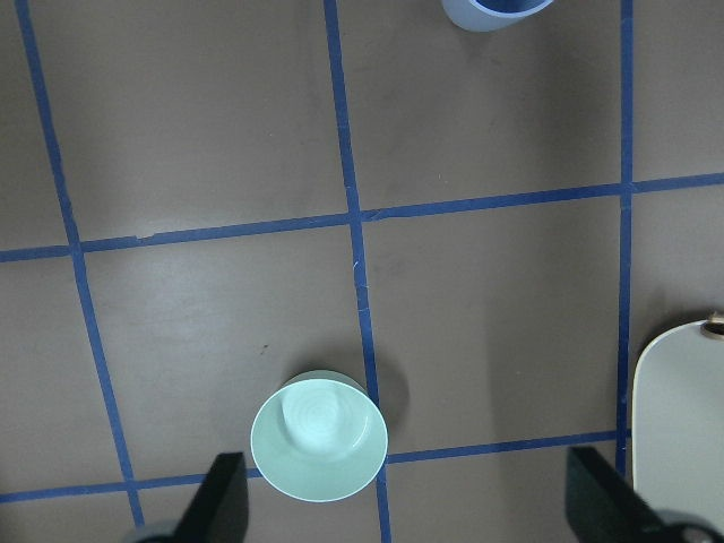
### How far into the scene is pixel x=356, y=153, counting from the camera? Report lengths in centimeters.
Around 44.2 cm

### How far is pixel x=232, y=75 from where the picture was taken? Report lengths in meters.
Around 0.425 m

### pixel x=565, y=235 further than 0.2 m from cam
Yes

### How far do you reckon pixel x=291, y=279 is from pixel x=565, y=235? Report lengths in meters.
Around 0.246 m

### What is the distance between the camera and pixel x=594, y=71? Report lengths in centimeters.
Around 43.0 cm

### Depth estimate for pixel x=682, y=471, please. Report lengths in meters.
Around 0.513 m

